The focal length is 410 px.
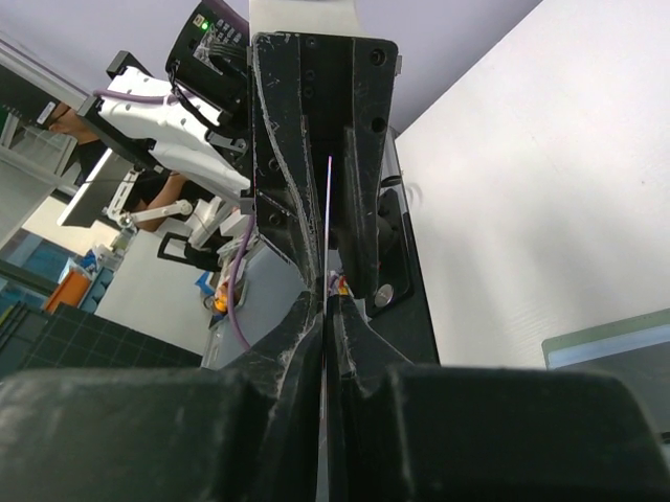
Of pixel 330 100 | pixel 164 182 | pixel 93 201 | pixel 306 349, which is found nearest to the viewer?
pixel 306 349

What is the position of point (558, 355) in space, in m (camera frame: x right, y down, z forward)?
(0.161, 0.077, 0.291)

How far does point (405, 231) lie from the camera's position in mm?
513

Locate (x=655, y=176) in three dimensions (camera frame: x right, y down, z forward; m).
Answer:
(0.241, -0.053, 0.303)

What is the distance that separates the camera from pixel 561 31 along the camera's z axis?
0.479 metres

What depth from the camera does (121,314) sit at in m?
2.224

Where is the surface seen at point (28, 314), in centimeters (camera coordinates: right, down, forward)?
(-136.7, 29.9, 183.1)

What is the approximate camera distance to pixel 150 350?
72.09 inches

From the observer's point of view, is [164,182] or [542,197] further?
[164,182]

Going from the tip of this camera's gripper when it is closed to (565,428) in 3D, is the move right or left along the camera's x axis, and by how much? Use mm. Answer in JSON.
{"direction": "right", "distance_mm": 20}

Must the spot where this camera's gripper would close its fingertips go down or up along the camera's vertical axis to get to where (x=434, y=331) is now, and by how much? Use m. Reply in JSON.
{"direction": "down", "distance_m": 0.062}

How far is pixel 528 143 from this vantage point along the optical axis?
0.429 metres

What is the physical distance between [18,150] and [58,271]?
76.7cm

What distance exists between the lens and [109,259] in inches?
97.99

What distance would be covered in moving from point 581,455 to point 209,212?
1450 millimetres

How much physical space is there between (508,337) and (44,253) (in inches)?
115.94

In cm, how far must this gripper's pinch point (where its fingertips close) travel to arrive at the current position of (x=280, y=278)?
62.2

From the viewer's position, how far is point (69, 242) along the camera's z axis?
2640 mm

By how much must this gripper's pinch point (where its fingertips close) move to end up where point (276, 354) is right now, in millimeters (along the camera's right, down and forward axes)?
(-9, 3, -64)

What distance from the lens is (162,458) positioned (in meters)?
0.029

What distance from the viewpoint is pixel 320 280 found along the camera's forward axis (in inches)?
6.32

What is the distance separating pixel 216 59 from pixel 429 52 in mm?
487

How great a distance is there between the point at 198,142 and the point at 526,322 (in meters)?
0.357

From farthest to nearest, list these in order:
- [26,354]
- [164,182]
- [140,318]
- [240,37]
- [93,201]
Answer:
[140,318], [26,354], [164,182], [93,201], [240,37]

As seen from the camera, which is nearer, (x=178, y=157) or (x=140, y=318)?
(x=178, y=157)

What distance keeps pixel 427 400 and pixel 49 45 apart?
2.640 feet

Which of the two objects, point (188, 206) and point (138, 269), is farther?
point (138, 269)
